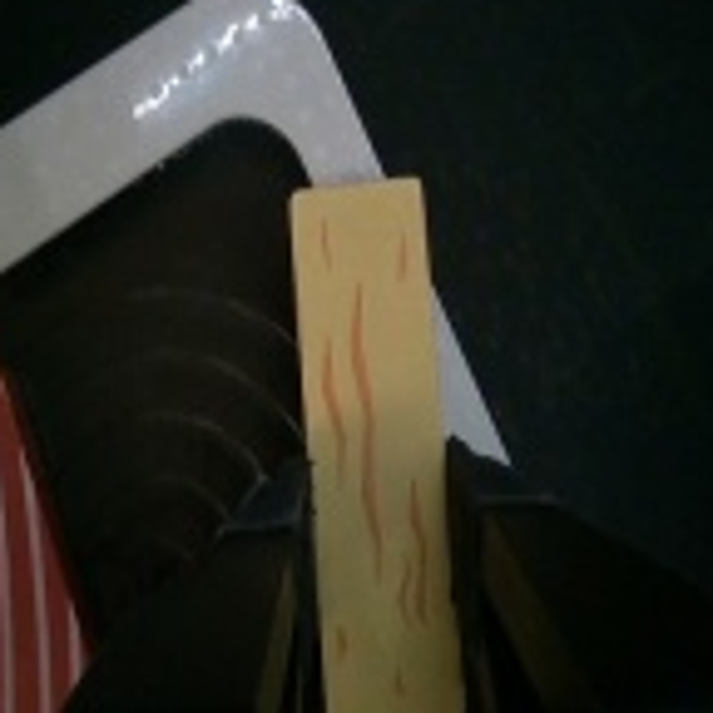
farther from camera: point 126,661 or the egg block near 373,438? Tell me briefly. The egg block near 373,438 is the more distant one.
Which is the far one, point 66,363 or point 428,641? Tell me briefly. That's point 66,363.
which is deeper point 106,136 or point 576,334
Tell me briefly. Point 576,334 is the farther one.
